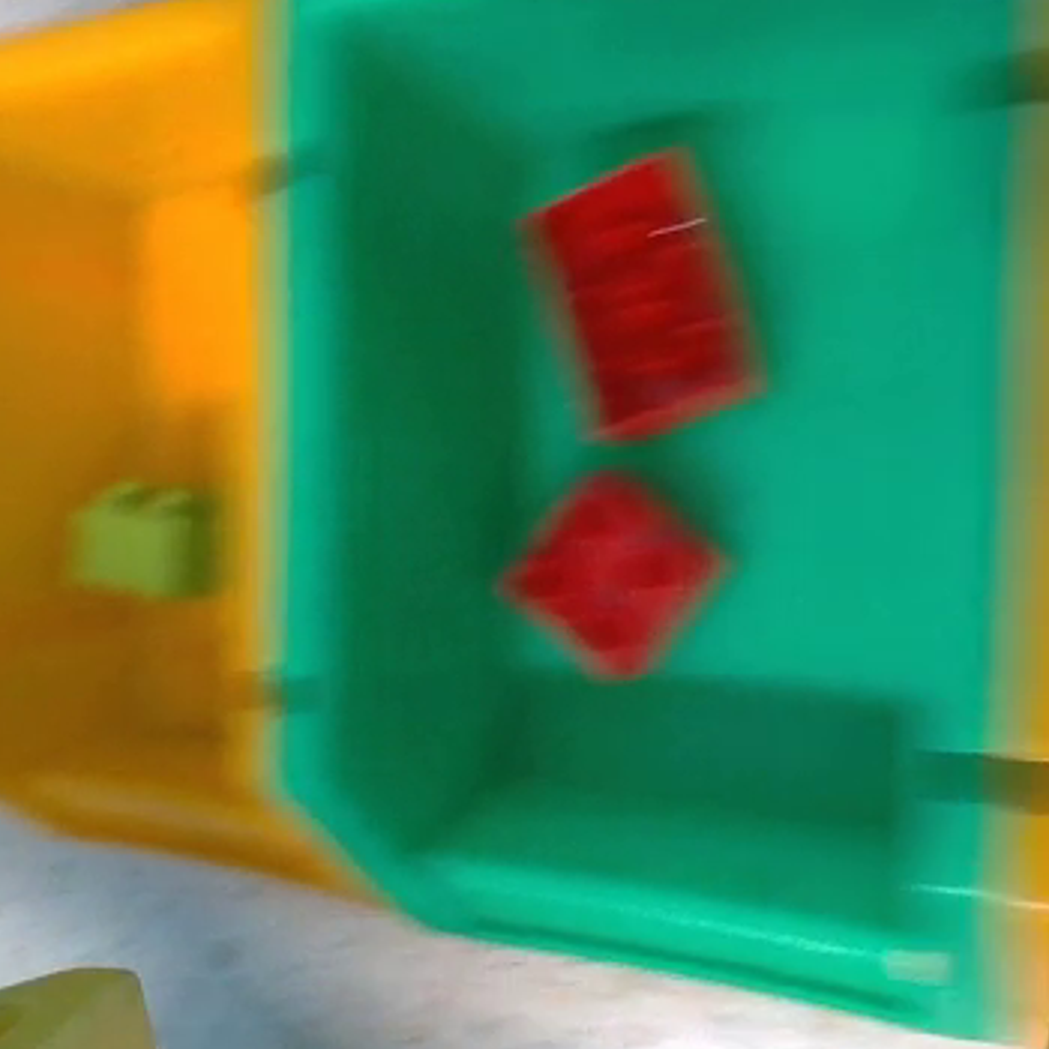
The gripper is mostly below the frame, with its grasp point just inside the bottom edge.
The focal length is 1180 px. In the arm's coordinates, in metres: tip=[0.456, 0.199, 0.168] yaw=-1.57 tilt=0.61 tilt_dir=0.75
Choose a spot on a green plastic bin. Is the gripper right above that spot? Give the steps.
Green plastic bin: pixel (816, 852)
Spot straight below the gripper: (929, 748)
Offset right in the picture ≈ -0.019 m
Offset up in the picture ≈ -0.020 m
Picture right, in the arm's axes = (cos(yaw), sin(yaw)) = (cos(-1.57), sin(-1.57)) = (0.001, -1.000)
Picture up, in the arm's axes = (-sin(yaw), cos(yaw)) = (1.000, 0.001)
Move = offset right · picture right + offset up · picture up = -0.019 · (0.001, -1.000) + (-0.020) · (1.000, 0.001) = (-0.020, 0.019) m
Goal = tip + move = (0.456, 0.199) + (-0.020, 0.019) = (0.436, 0.218) m
Distance to move = √((-0.020)² + 0.019²) = 0.028 m
Lined up (within 0.02 m)? 0.028 ≥ 0.02, so no
